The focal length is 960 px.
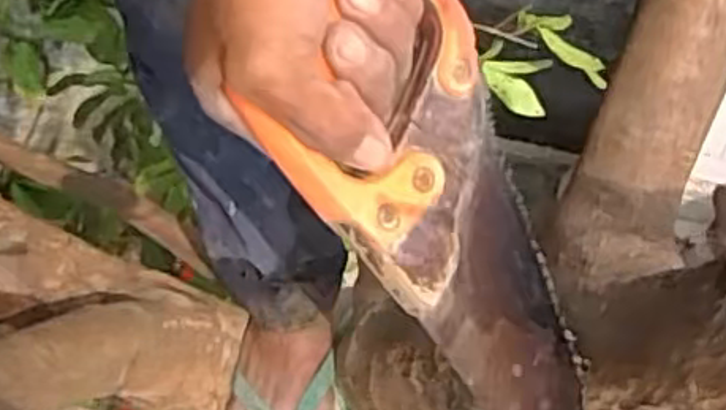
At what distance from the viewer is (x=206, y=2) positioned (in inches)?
15.23

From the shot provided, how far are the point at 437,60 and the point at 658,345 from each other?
17.4cm

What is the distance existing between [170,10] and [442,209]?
252 mm

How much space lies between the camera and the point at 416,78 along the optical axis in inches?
17.36

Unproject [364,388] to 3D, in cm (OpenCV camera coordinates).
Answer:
(0.3, 15.6, 81.3)

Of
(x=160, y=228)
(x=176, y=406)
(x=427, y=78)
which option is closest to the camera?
(x=427, y=78)

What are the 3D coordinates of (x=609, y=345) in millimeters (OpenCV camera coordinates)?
(133, 76, 503)

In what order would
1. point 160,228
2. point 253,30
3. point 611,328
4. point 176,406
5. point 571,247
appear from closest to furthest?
point 253,30
point 611,328
point 571,247
point 176,406
point 160,228

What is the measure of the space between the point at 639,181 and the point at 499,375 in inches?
6.11

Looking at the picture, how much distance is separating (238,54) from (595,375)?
0.26 metres

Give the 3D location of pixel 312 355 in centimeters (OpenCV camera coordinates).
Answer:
(-4.6, 14.2, 90.6)

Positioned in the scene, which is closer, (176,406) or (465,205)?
(465,205)

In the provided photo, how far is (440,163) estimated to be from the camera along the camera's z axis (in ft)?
1.45

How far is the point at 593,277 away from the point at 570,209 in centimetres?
5.1

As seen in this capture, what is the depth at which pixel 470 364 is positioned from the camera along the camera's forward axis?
0.47 m

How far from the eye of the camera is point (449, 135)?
445 millimetres

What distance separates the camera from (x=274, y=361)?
91.5cm

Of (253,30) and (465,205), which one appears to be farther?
(465,205)

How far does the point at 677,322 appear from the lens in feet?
1.45

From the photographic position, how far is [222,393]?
3.086 feet

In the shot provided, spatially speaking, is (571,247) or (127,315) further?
(127,315)

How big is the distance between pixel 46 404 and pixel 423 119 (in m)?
0.38

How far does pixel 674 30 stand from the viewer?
0.55 meters
